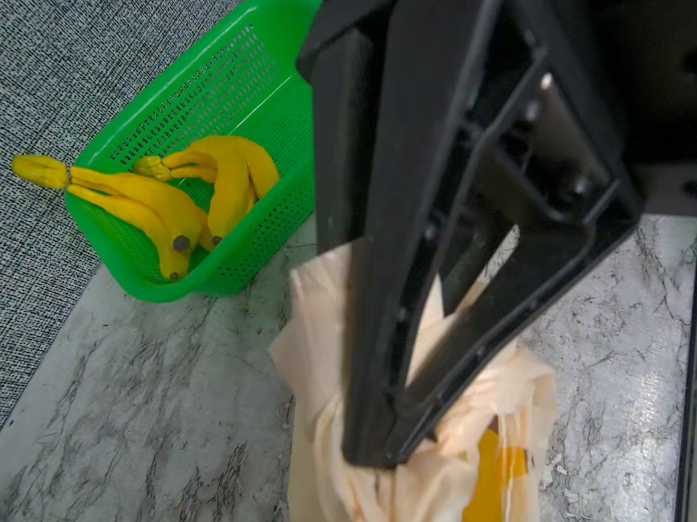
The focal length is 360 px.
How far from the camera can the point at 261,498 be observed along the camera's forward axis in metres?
0.34

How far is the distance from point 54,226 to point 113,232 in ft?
0.51

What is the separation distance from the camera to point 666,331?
285mm

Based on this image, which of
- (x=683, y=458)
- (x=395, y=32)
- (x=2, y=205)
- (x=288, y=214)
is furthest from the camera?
(x=2, y=205)

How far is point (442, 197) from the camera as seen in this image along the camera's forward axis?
0.06 m

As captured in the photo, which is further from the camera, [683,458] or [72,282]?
[72,282]

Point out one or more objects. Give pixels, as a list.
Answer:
- banana (483, 503)

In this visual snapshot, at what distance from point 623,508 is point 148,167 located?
59.7cm

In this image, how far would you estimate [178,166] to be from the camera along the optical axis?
499mm

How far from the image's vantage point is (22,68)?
1.563ft

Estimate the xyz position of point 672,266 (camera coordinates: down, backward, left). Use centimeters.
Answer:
(0.4, -30.4, -31.2)

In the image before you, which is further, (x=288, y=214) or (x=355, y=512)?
(x=288, y=214)

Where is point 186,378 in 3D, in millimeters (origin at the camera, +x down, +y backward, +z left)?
(124, -419, 176)

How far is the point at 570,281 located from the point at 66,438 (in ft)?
1.78

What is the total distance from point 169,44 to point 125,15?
0.204 ft

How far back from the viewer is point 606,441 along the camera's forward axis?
0.27 meters

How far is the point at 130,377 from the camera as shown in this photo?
44.3 centimetres

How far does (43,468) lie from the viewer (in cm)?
42.8
